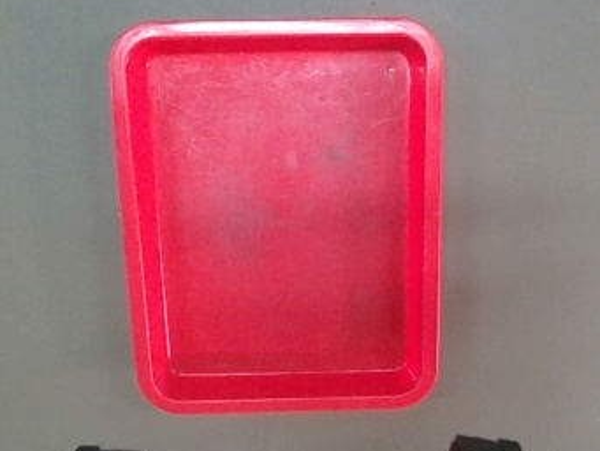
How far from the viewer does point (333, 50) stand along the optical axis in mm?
564

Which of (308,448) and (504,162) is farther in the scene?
(308,448)

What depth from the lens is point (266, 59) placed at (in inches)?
22.45

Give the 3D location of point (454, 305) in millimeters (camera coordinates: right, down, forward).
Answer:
(141, 73, 610)

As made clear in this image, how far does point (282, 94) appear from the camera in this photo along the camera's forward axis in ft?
1.889

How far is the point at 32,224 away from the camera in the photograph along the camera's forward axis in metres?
0.610

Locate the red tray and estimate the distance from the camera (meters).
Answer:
(285,212), 0.597 meters

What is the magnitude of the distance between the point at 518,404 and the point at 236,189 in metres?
0.330

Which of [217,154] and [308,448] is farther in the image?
[308,448]

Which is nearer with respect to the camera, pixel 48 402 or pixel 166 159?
pixel 166 159

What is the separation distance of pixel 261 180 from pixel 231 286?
9.9cm

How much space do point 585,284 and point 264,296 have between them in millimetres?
290

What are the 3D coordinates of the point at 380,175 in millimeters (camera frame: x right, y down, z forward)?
(70, -43, 587)

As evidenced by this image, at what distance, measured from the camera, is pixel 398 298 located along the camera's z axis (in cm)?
60.9

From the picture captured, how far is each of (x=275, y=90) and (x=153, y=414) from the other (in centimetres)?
32.0

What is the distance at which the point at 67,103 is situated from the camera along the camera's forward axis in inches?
23.09

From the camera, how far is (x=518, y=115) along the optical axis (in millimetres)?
572

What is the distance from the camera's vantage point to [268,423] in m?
0.641
